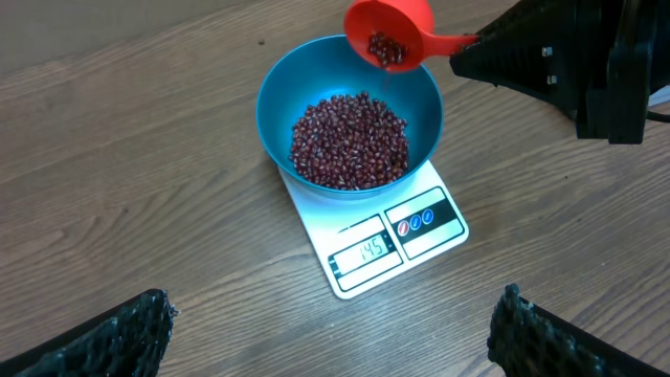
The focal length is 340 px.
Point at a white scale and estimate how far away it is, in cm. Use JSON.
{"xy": [378, 235], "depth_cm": 34.4}
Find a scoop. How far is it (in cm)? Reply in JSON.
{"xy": [396, 17], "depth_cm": 22.3}
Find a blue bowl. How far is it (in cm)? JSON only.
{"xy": [321, 71], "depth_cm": 35.8}
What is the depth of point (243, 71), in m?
0.451
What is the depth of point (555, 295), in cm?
33.9
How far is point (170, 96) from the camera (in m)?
0.435
